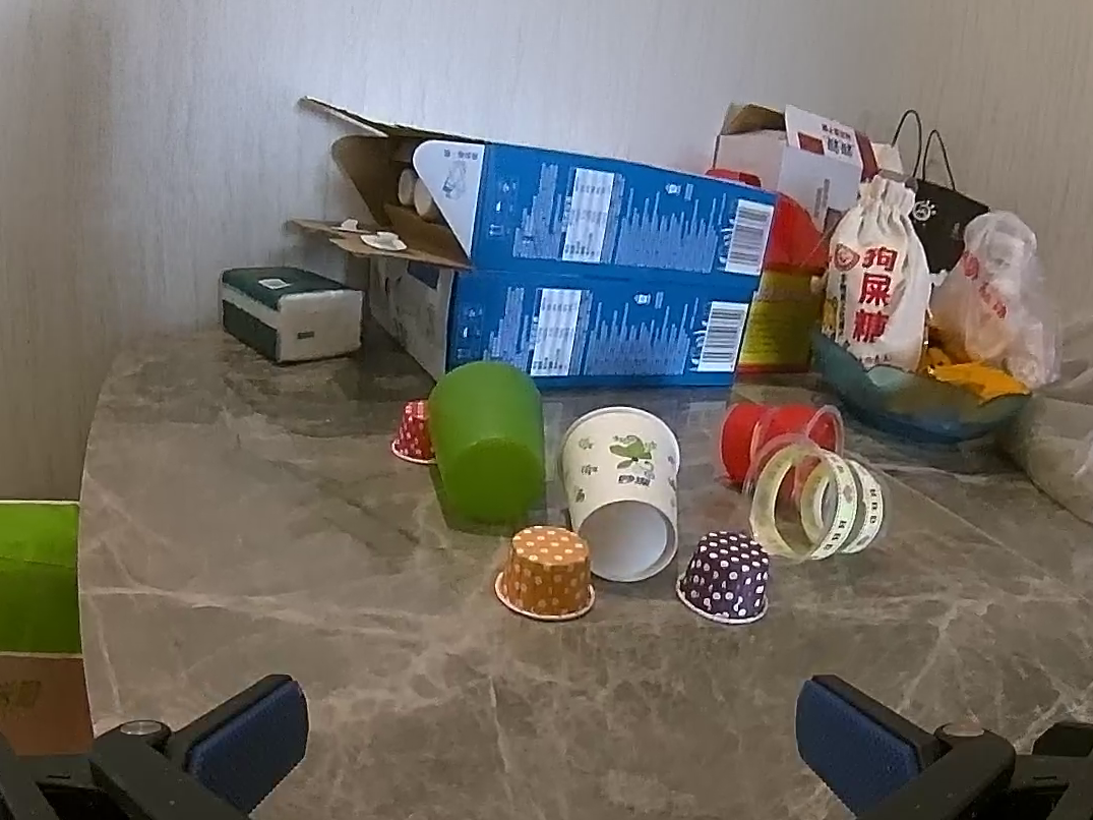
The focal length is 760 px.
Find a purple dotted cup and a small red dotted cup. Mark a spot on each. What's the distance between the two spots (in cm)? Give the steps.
Purple dotted cup: at (726, 578), depth ≈ 37.3 cm
Small red dotted cup: at (413, 430), depth ≈ 48.6 cm
Offset across the image ≈ 19.7 cm
Depth offset = 48.6 - 37.3 = 11.3 cm
Distance = √(offset across the image² + depth offset²) = √(19.7² + 11.3²) = 22.7 cm
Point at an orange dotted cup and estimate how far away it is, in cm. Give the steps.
Location: (547, 573)
Edge pixels: (543, 525), (543, 620)
Apparent size = 620 - 525 = 95 px
Physical size ≈ 4.6 cm
Distance = focal length × physical size / apparent size = 760 × 4.6 / 95 = 36.8 cm
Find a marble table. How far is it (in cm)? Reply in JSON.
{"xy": [550, 734], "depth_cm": 28.8}
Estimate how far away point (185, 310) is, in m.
0.698
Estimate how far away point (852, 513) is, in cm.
40.6
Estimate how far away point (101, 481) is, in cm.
40.8
